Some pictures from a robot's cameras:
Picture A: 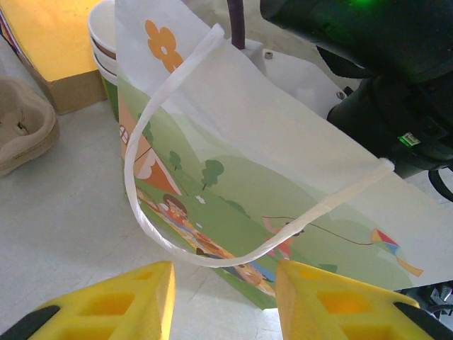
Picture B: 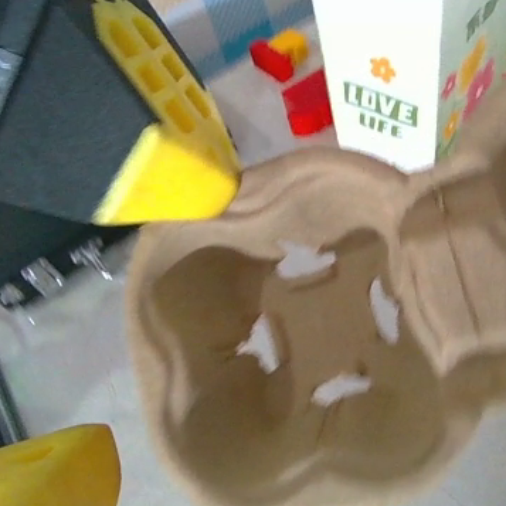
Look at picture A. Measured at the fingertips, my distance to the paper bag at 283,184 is 52 millimeters.
